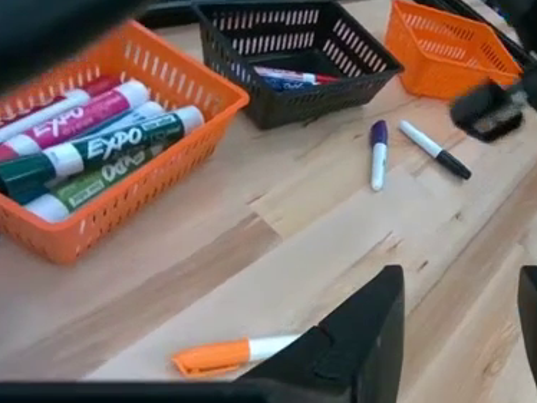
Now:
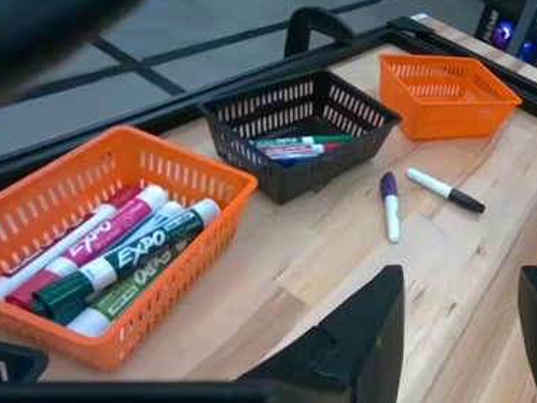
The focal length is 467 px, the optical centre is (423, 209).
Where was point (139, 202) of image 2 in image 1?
[118, 95]
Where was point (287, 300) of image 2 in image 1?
[259, 227]
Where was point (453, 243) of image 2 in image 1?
[433, 203]
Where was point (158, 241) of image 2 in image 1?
[134, 139]
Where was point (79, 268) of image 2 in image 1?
[43, 150]
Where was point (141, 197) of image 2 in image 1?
[120, 90]
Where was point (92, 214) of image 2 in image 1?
[63, 97]
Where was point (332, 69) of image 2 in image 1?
[341, 3]
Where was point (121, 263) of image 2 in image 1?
[90, 153]
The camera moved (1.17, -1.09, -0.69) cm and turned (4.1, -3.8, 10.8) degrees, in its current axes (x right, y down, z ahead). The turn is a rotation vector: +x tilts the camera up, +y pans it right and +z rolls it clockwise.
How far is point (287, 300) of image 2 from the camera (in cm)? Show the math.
Same point in image 1: (259, 227)
Lens distortion: small
Corrected for the turn = (259, 227) rotated by (-4.1, 3.8, -10.8) degrees = (301, 287)
Parallax in x = 301 - 287 = 14 px
Pixels from centre = 301 - 423 = -122 px
Depth = (focal length * move right - pixels from centre * move ahead) / parallax = (467 * 1.17 - (-122) * (-0.69)) / 14 = (546.39 - 84.18) / 14 = 462.21 / 14 = 33.0 cm
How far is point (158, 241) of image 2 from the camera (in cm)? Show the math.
Same point in image 1: (134, 139)
Lens distortion: small
Corrected for the turn = (134, 139) rotated by (-4.1, 3.8, -10.8) degrees = (172, 225)
Parallax in y = 225 - 241 = -16 px
Pixels from centre = 225 - 209 = 16 px
Depth = (focal length * move down - pixels from centre * move ahead) / parallax = (467 * (-1.09) - 16 * (-0.69)) / (-16) = (-509.03 - (-11.04)) / (-16) = -497.99 / (-16) = 31.1 cm
